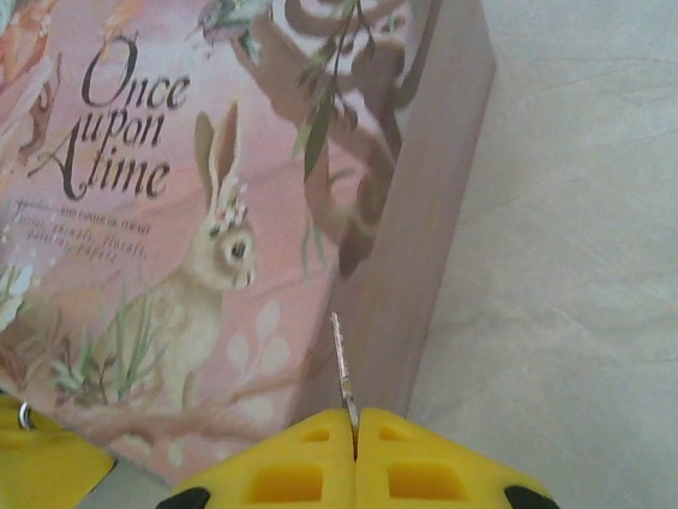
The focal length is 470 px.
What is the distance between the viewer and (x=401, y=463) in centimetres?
7.1

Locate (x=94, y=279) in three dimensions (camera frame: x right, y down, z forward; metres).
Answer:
(-0.073, 0.007, 0.140)

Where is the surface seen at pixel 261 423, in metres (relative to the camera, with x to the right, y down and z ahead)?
(-0.017, 0.037, 0.104)

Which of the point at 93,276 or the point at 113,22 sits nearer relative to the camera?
the point at 93,276

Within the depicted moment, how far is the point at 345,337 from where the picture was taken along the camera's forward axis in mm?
113

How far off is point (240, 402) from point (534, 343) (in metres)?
0.10

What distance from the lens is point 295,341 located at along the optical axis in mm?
106

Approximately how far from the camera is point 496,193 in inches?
7.09

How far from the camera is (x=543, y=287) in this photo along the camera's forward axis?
16.4 cm

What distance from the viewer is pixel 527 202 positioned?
6.85 inches

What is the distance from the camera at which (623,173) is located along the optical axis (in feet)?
0.53

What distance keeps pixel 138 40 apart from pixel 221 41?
38 millimetres

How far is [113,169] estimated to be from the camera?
14.9cm

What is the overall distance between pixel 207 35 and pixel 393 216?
0.08m

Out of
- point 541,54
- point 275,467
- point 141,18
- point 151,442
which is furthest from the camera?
point 541,54

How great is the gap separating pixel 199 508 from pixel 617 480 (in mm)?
136

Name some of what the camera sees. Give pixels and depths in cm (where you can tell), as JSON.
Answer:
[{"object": "pink tin", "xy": [185, 209], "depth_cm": 13.1}, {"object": "key", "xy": [343, 371]}]

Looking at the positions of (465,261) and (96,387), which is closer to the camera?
(96,387)
